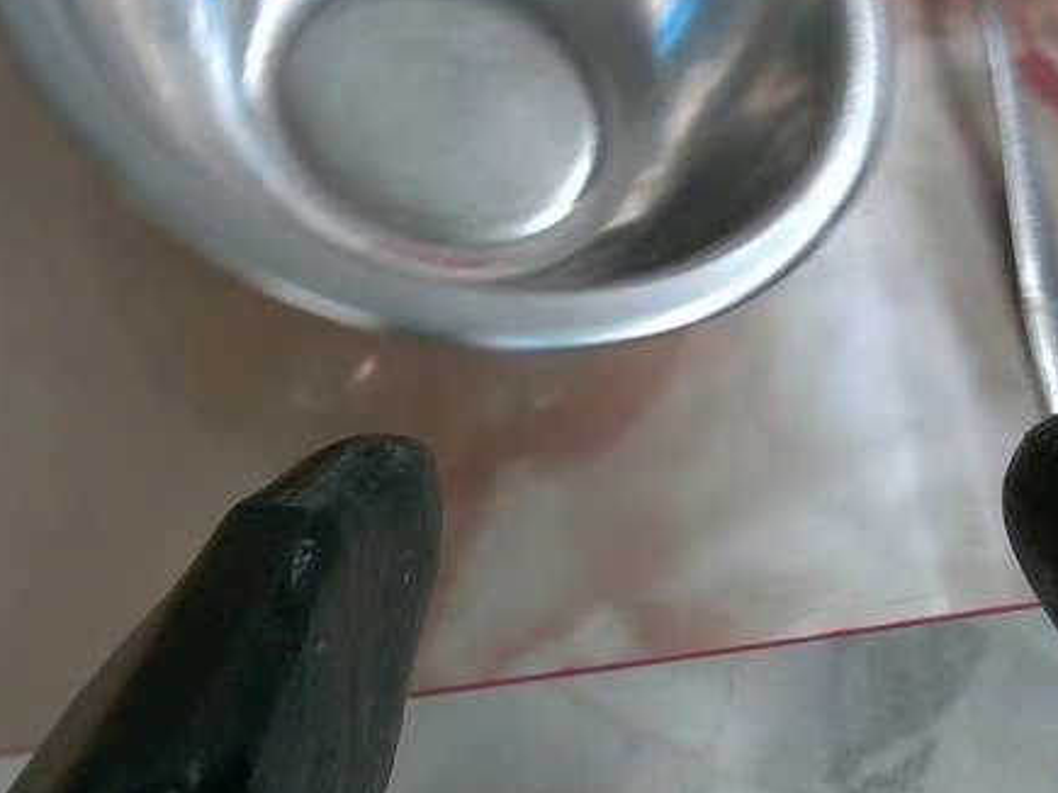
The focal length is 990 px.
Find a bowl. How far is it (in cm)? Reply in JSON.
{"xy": [514, 79], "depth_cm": 17.8}
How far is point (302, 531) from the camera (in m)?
0.072
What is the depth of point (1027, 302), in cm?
20.5
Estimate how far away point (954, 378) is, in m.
0.192
